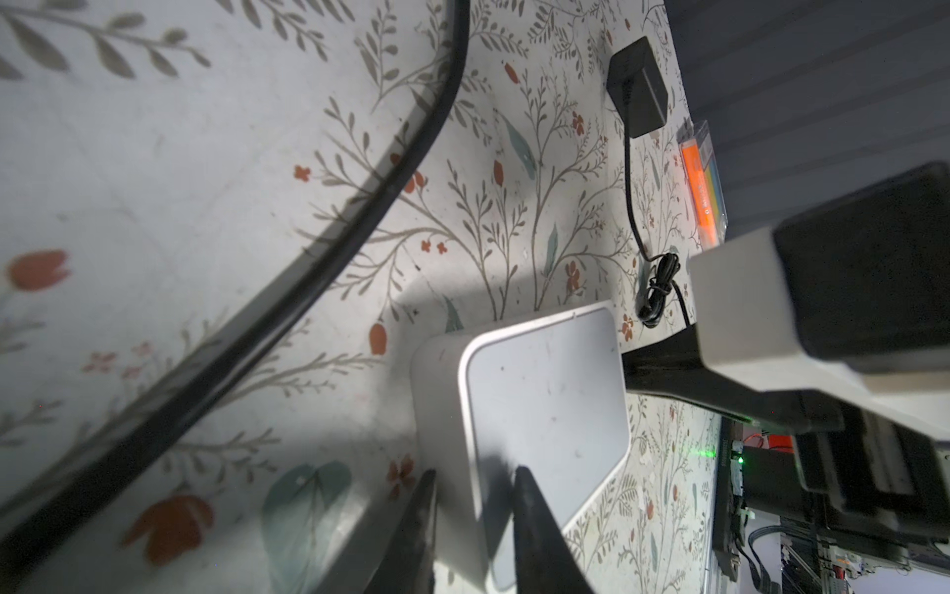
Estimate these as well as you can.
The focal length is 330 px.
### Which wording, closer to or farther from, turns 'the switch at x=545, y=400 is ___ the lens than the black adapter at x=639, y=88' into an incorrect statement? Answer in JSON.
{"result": "farther from"}

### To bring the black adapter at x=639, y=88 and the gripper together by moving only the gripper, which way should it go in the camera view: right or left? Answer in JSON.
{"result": "right"}

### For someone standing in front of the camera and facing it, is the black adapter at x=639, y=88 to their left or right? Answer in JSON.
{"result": "left"}

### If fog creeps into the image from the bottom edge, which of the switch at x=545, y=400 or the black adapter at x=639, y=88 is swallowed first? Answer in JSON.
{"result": "the switch"}

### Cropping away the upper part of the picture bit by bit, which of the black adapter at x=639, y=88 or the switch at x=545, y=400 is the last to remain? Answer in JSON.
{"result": "the switch"}

